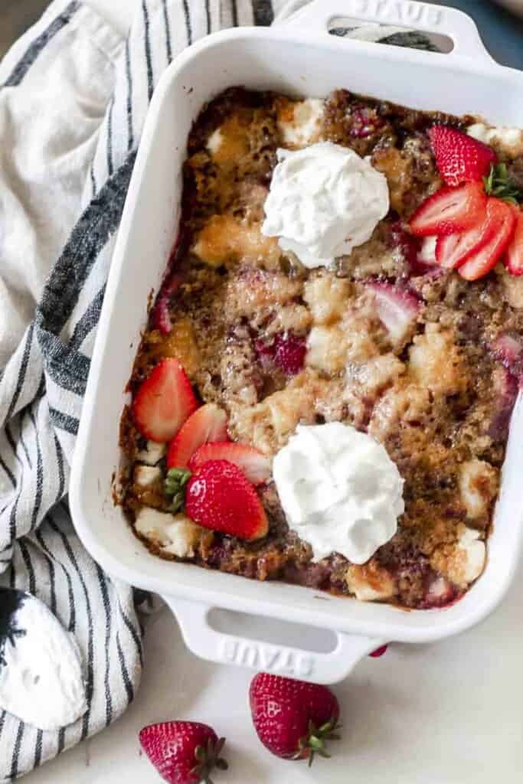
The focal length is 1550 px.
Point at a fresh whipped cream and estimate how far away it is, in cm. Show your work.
Location: (338, 491)
Opposite edges: (298, 426), (377, 549)
Apparent size = sqrt((377 - 298)^2 + (549 - 426)^2) = 146 px
Actual size: about 6.5 cm
Depth = focal length * actual size / apparent size = 1550 * 6.5 / 146 = 69.0 cm
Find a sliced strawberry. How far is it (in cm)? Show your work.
Location: (164, 401)
Opposite edges: (151, 439), (176, 359)
Apparent size = sqrt((176 - 151)^2 + (439 - 359)^2) = 84 px
Actual size: about 3.9 cm
Depth = focal length * actual size / apparent size = 1550 * 3.9 / 84 = 72.0 cm
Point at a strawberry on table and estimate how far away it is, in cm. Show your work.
Location: (293, 716)
Opposite edges: (251, 685), (336, 739)
Apparent size = sqrt((336 - 251)^2 + (739 - 685)^2) = 101 px
Actual size: about 4.8 cm
Depth = focal length * actual size / apparent size = 1550 * 4.8 / 101 = 73.7 cm
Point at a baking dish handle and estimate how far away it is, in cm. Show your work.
Location: (267, 651)
Opposite edges: (181, 629), (354, 665)
Apparent size = sqrt((354 - 181)^2 + (665 - 629)^2) = 177 px
Actual size: about 7.7 cm
Depth = focal length * actual size / apparent size = 1550 * 7.7 / 177 = 67.4 cm
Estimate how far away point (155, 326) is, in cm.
73.4
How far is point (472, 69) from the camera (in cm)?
71.3
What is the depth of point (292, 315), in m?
0.72
